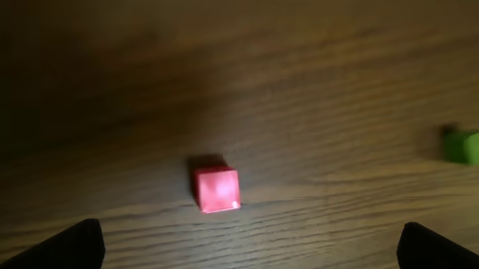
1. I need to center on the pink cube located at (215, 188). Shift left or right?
left
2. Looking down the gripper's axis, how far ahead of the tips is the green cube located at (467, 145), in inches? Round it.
6
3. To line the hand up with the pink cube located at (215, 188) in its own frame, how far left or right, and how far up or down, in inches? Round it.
left: 1, down: 2
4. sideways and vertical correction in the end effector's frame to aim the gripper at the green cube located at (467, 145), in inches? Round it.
right: 7, down: 2
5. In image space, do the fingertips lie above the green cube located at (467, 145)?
no
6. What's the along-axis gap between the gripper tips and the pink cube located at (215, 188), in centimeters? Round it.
9
